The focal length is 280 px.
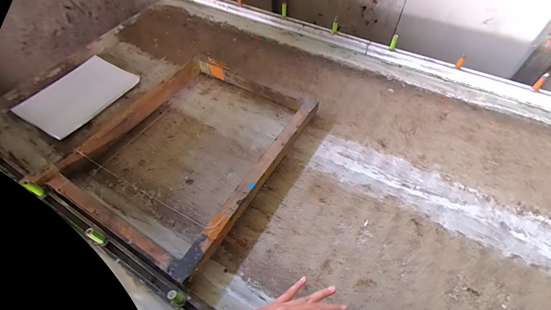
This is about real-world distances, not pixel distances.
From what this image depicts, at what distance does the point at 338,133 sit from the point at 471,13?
79.2cm

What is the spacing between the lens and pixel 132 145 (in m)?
0.677

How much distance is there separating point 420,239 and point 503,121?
0.420 m

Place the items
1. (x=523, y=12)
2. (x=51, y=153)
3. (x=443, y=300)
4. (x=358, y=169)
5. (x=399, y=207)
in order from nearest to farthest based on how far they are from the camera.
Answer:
(x=443, y=300)
(x=399, y=207)
(x=358, y=169)
(x=51, y=153)
(x=523, y=12)

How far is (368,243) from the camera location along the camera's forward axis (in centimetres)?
52.4

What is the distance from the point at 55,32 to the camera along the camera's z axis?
3.944 feet

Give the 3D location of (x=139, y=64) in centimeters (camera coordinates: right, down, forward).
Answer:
(-45.6, -30.3, 92.6)

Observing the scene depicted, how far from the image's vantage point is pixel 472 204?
0.565 m

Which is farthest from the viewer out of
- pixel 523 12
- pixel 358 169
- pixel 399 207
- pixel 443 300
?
pixel 523 12

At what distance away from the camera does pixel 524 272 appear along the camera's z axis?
0.486m

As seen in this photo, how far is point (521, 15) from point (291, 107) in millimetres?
882

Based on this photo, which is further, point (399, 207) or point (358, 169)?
point (358, 169)

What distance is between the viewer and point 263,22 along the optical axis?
98.2 centimetres

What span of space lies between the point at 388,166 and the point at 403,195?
0.249 ft

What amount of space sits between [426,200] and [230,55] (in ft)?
2.312

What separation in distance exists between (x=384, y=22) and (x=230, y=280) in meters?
1.160

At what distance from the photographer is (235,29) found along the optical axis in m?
0.971

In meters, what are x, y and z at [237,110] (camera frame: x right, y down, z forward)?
(-0.103, -0.120, 0.744)

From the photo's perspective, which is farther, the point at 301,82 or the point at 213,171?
the point at 301,82

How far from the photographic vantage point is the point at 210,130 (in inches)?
27.61

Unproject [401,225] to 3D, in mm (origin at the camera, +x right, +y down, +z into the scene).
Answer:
(248, 140, 544)

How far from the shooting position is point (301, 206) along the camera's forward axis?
22.63 inches

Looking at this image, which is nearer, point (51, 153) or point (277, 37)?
point (51, 153)
